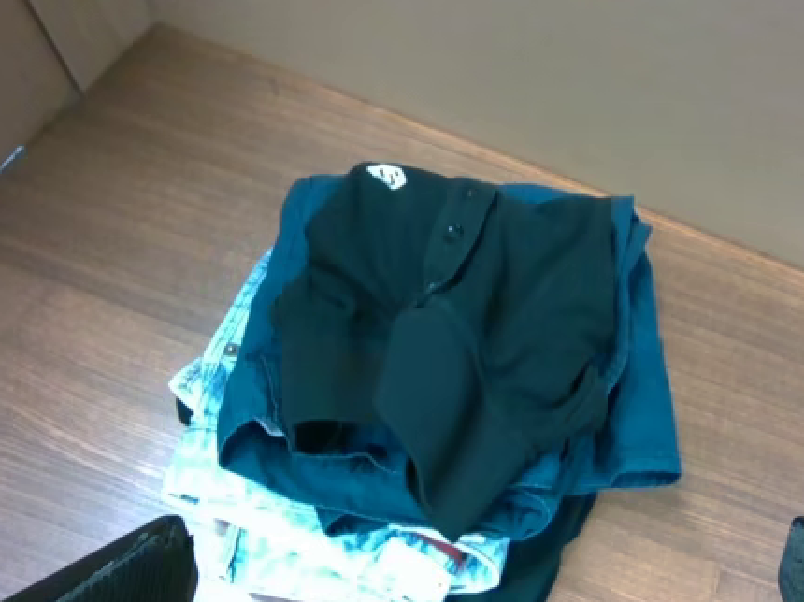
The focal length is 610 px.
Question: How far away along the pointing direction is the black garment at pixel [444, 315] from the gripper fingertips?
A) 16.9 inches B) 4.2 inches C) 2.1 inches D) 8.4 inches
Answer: D) 8.4 inches

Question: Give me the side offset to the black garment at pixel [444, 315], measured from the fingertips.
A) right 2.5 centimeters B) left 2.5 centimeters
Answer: B) left 2.5 centimeters

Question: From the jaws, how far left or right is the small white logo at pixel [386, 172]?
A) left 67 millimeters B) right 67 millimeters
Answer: A) left 67 millimeters

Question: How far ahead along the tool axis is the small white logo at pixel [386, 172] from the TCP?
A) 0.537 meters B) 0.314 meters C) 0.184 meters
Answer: B) 0.314 meters

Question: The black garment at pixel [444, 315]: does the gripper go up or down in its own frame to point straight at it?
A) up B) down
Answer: B) down

